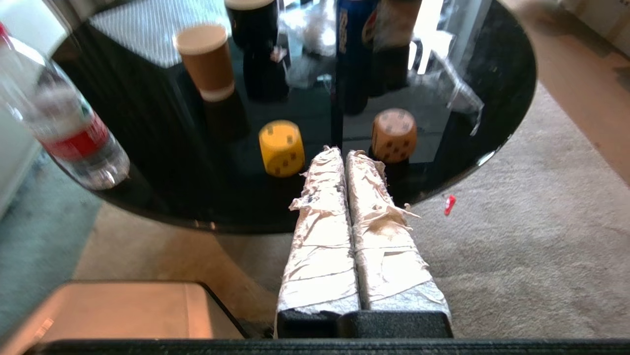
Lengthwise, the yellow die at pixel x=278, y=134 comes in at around 73 mm.
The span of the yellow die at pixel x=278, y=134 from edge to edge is 51 mm.
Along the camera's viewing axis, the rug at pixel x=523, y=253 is 776 mm out.
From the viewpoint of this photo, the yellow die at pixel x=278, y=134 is 393 mm away.
